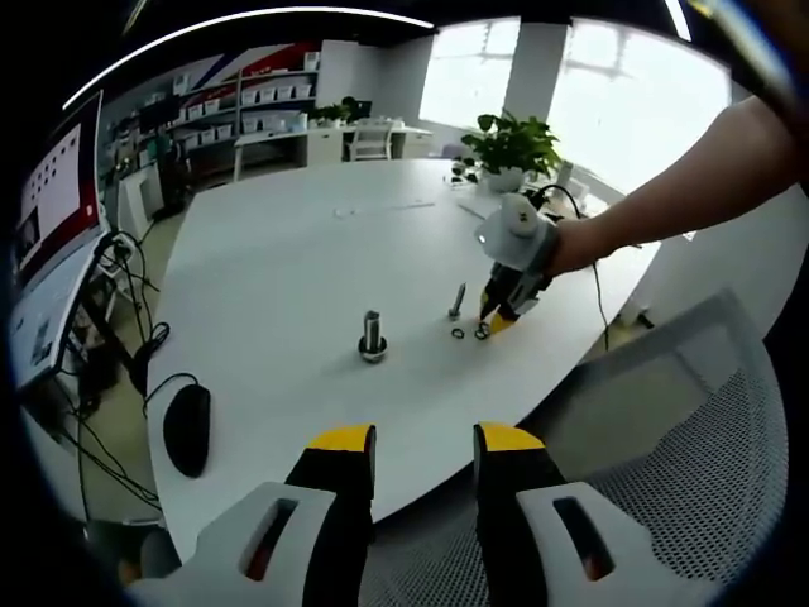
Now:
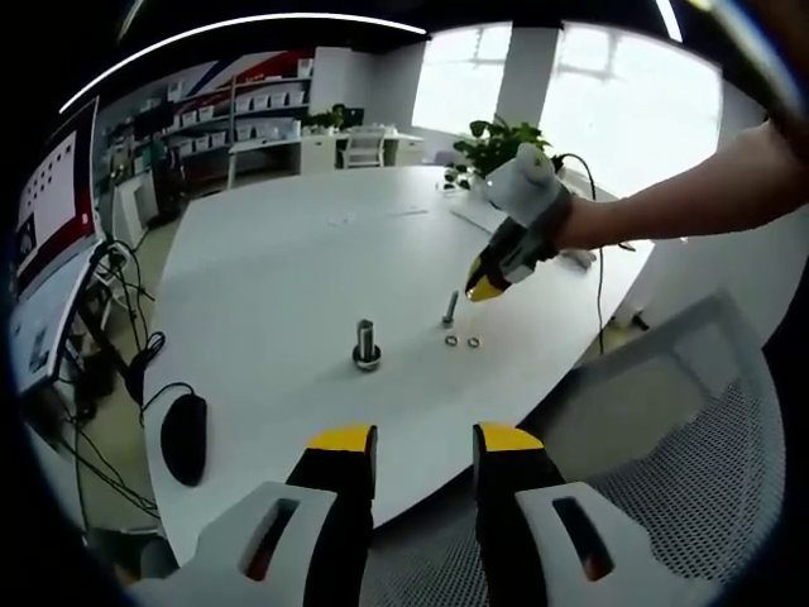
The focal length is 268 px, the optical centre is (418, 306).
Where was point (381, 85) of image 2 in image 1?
[388, 78]
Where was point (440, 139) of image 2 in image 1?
[448, 133]
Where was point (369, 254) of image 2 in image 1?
[376, 246]
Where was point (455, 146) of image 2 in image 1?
[463, 139]
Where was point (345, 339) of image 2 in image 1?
[351, 331]
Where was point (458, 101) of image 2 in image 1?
[466, 95]
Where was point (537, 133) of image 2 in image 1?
[545, 128]
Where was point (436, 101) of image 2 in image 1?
[444, 95]
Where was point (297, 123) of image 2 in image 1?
[304, 116]
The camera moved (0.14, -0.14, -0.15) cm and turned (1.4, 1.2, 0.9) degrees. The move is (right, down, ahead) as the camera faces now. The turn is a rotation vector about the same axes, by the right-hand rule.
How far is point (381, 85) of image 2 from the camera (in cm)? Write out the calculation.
Match in image 1: (388, 78)
Lens distortion: too large to triangulate
Depth by eye ≈ 426.0 cm
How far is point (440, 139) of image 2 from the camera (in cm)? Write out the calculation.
Match in image 1: (448, 133)
Lens distortion: too large to triangulate
Depth by eye ≈ 370.1 cm
